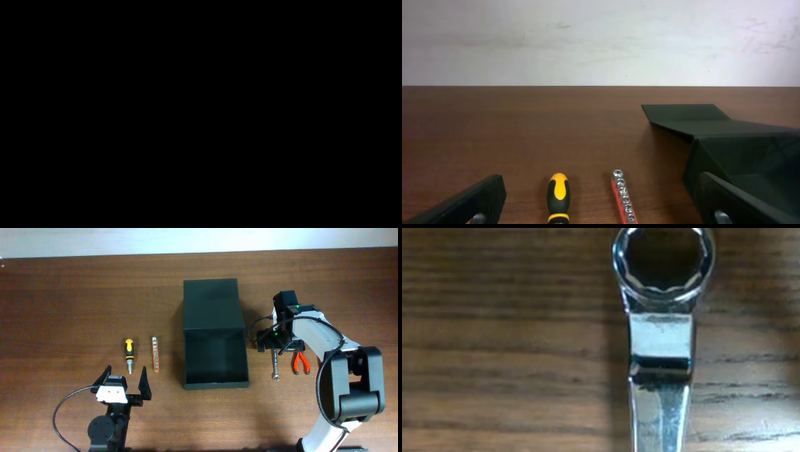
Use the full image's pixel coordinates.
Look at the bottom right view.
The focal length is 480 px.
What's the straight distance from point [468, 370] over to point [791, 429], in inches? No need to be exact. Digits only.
3
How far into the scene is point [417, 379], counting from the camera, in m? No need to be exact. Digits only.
0.11
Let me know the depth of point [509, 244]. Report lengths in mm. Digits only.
94
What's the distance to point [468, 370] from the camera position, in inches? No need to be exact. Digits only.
4
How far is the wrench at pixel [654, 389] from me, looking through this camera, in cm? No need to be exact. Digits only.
10
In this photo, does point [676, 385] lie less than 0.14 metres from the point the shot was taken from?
yes
